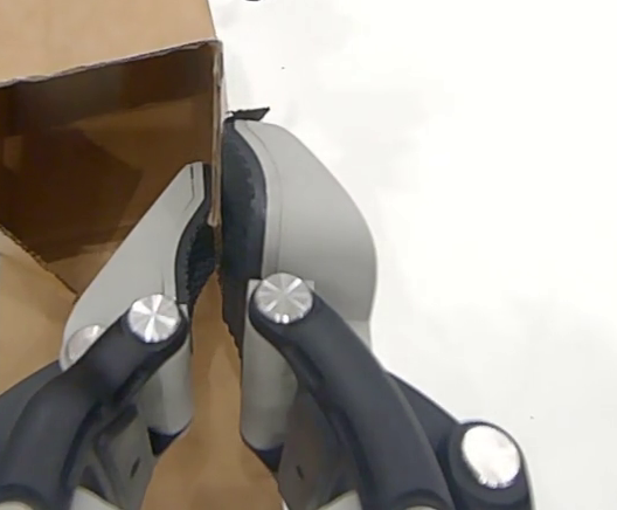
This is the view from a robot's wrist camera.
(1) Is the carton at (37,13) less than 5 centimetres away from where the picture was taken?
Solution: No.
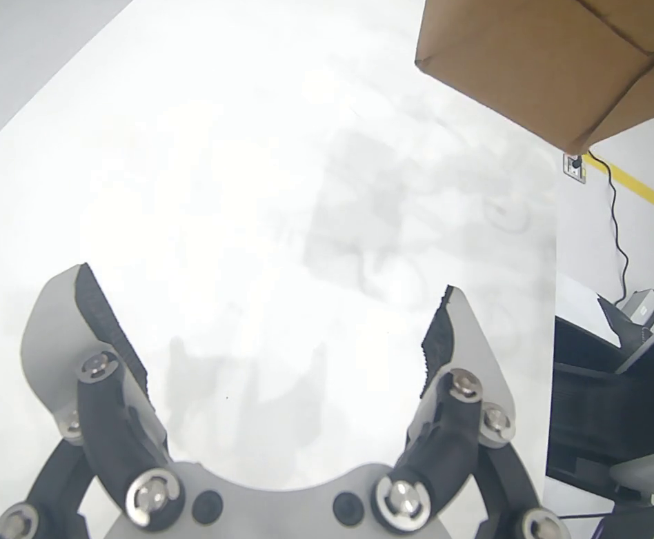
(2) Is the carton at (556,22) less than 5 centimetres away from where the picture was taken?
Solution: No.
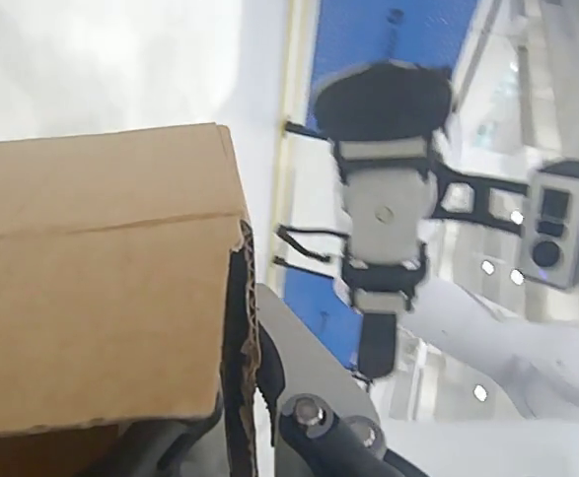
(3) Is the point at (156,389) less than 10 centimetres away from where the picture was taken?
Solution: Yes.
